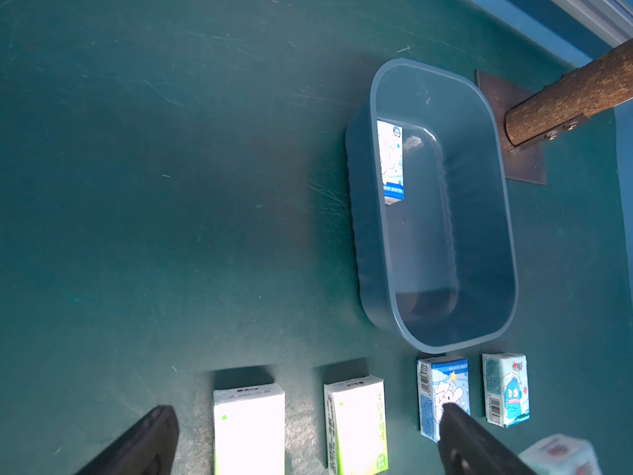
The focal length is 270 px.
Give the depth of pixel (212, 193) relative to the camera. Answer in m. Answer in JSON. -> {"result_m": 0.222}
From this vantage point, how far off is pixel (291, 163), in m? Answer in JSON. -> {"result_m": 0.256}
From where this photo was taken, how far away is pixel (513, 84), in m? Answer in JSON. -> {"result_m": 0.426}
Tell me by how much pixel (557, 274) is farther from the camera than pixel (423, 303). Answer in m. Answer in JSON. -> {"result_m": 0.123}
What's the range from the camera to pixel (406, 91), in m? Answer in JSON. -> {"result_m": 0.277}
